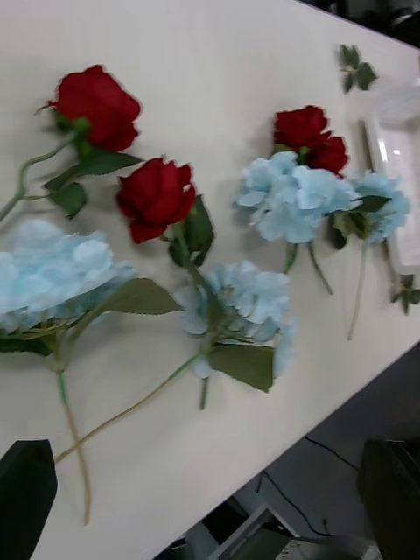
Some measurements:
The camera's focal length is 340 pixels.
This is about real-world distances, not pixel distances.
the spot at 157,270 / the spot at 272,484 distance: 1599 mm.
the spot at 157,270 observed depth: 412 mm.
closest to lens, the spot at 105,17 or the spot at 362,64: The spot at 105,17.
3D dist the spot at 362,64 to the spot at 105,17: 593 mm.
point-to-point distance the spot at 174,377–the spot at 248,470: 185 mm.
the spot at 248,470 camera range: 473 mm.
